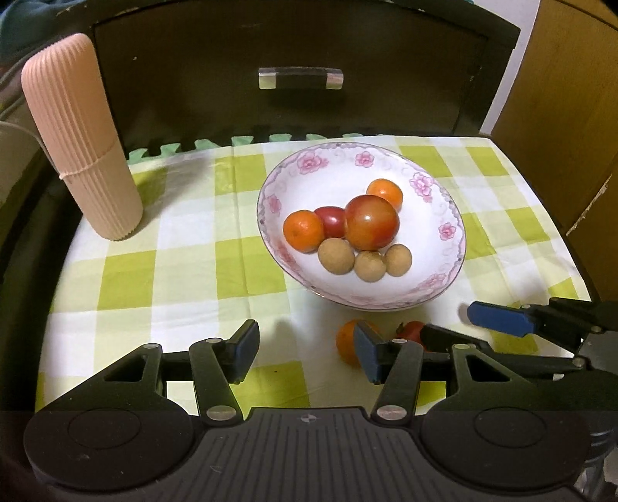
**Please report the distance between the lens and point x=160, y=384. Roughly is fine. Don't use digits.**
Seven centimetres

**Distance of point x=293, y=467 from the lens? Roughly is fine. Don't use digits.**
Four centimetres

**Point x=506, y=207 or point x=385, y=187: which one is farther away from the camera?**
Point x=506, y=207

